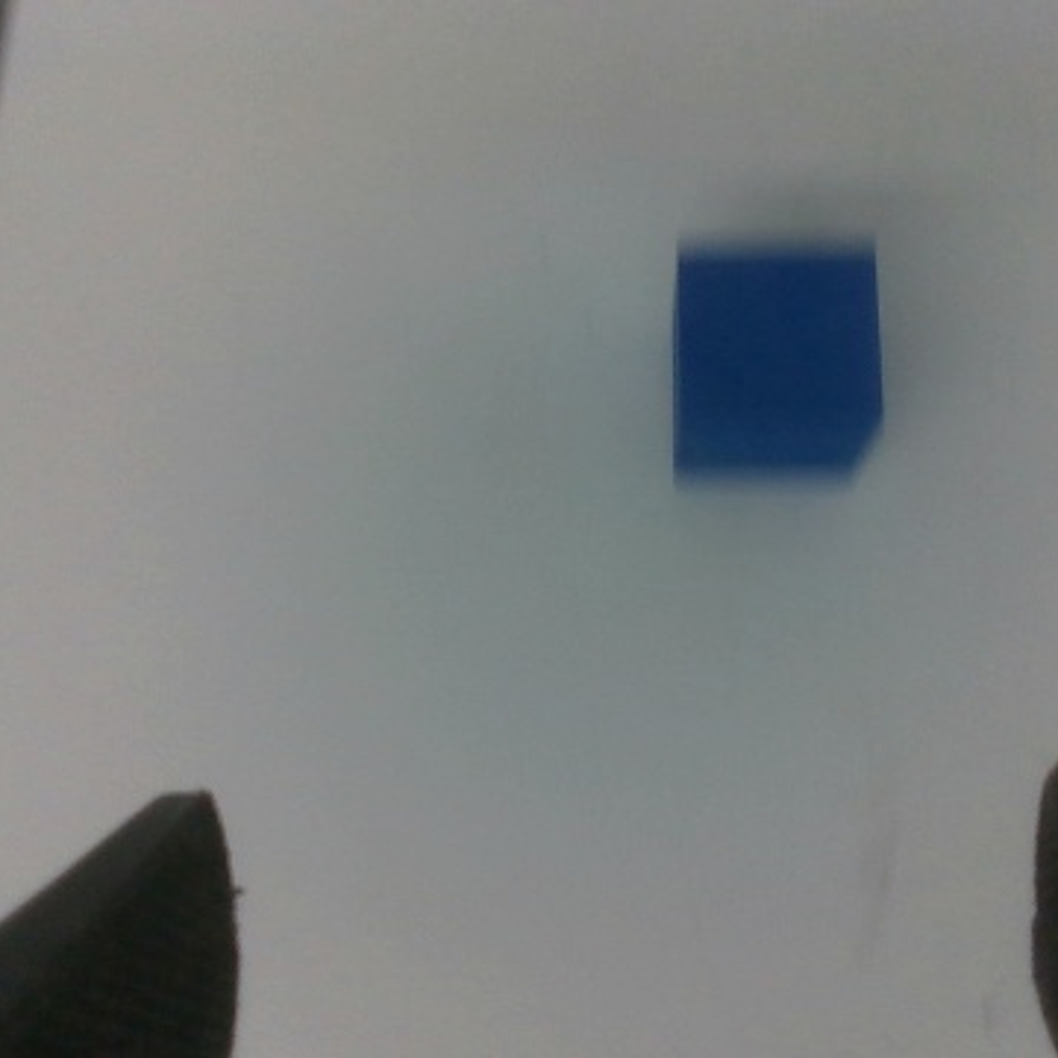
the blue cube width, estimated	1.8 inches
